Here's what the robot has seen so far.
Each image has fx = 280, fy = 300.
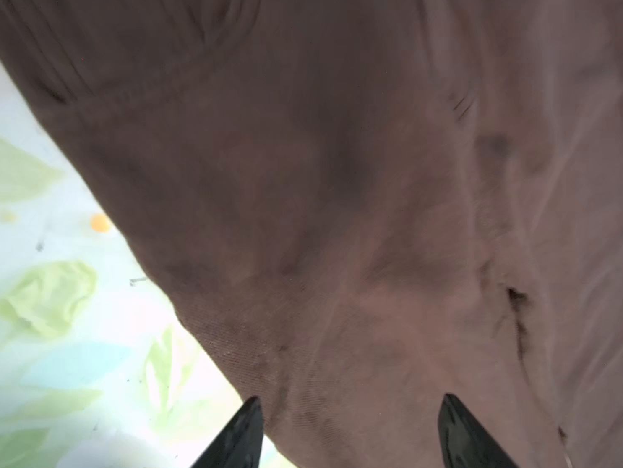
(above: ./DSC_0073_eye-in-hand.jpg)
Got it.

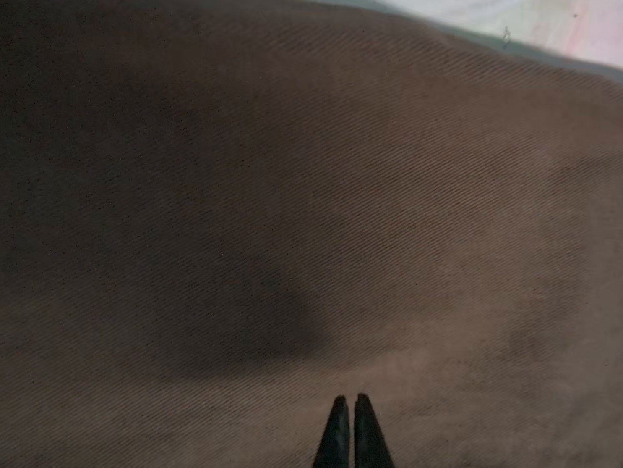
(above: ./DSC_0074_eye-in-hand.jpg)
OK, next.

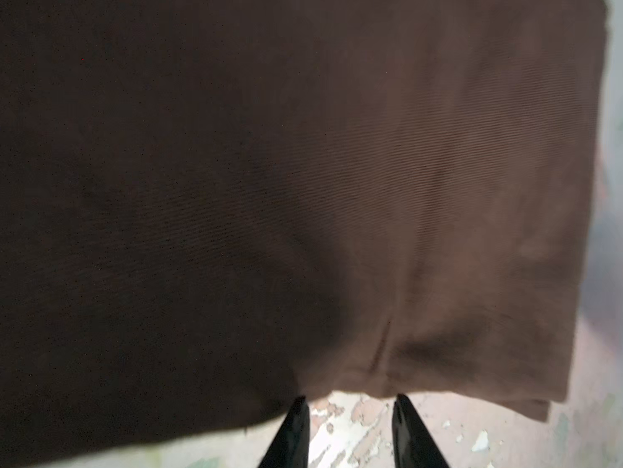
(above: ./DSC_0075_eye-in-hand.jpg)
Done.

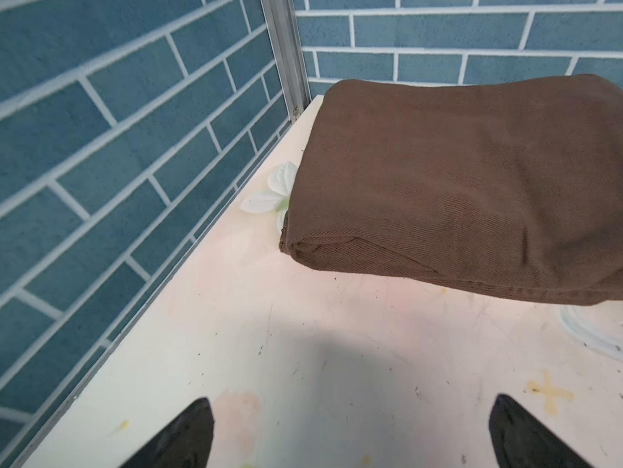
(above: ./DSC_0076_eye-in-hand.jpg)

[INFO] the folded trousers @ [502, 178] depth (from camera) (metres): 0.238
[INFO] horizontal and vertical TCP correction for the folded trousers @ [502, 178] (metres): 0.131 right, 0.025 up
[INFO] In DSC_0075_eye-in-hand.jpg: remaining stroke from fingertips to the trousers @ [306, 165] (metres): 0.052
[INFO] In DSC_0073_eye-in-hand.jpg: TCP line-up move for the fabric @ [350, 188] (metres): 0.002 right, 0.043 up
